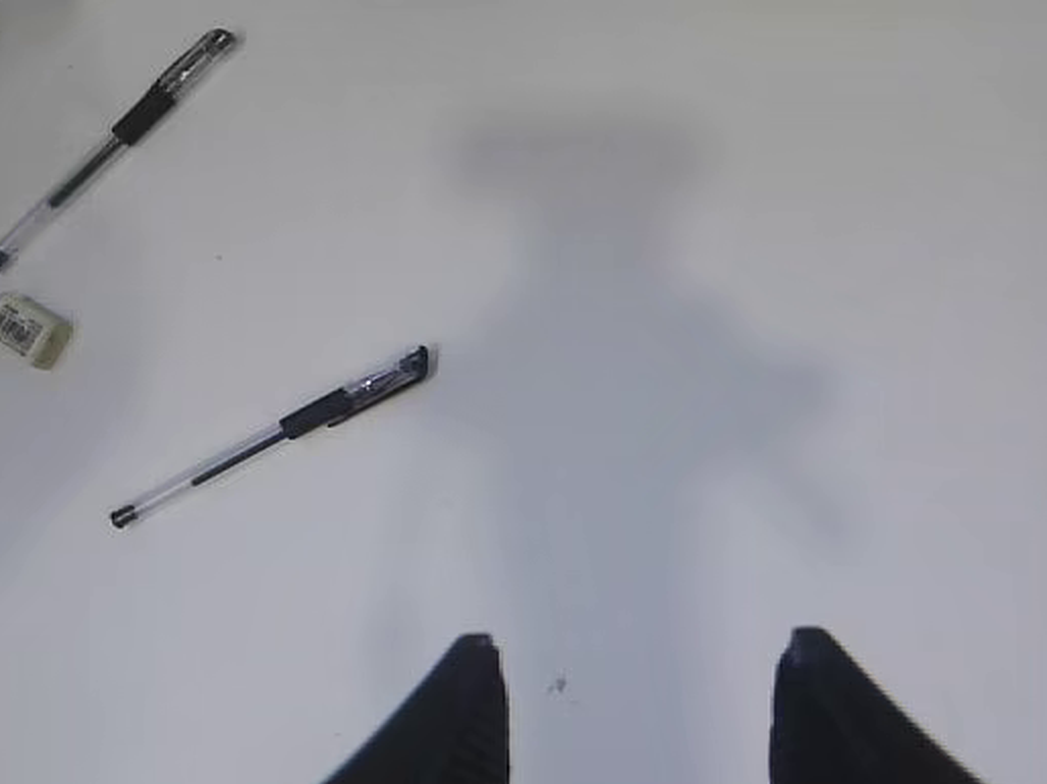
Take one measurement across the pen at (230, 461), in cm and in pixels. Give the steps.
Real size ~ 15.2 cm
Edges: (112, 522), (430, 359)
Size in the image = sqrt((430 - 112)**2 + (522 - 359)**2) = 357 px
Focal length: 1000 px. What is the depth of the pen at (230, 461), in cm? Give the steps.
Depth = focal length * real size / size in the image = 1000 * 15.2 / 357 = 42.6 cm
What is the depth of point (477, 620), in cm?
40.6
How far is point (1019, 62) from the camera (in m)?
0.41
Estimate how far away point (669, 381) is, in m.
0.41
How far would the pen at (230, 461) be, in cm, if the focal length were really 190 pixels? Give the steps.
Depth = focal length * real size / size in the image = 190 * 15.2 / 357 = 8.1 cm
